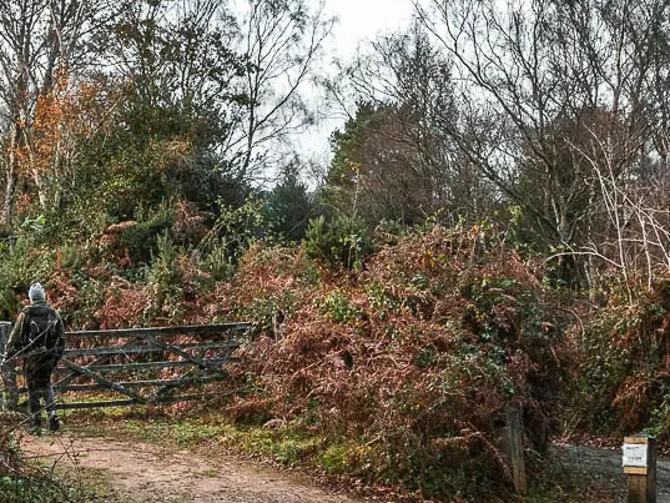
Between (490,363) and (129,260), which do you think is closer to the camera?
(490,363)

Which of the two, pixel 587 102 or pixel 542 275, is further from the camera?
pixel 587 102

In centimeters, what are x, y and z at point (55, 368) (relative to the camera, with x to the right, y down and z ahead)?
(-383, 161, 1279)

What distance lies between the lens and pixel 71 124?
856 inches

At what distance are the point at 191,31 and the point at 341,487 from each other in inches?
757

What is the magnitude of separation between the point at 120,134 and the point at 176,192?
214 centimetres

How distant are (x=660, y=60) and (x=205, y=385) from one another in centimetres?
1455

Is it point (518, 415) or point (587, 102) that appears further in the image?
point (587, 102)

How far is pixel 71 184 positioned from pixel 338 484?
12842 mm

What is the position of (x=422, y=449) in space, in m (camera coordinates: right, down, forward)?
(0.88, 2.02, 9.87)

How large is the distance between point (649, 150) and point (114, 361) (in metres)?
14.5

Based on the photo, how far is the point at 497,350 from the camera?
33.6 ft

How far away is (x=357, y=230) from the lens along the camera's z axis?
15.8 meters

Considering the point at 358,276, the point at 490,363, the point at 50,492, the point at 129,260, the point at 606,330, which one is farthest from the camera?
the point at 129,260

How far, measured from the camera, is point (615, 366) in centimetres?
1564

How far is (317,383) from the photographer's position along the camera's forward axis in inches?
443

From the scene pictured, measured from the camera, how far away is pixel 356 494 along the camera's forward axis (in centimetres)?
979

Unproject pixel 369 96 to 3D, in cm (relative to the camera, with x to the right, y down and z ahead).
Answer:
(97, -441, 2729)

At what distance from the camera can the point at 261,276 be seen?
16429 millimetres

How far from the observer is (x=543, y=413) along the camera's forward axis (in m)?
10.8

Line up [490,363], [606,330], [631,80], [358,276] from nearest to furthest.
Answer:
[490,363]
[358,276]
[606,330]
[631,80]

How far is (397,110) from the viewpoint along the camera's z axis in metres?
26.7

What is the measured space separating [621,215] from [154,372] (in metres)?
12.1
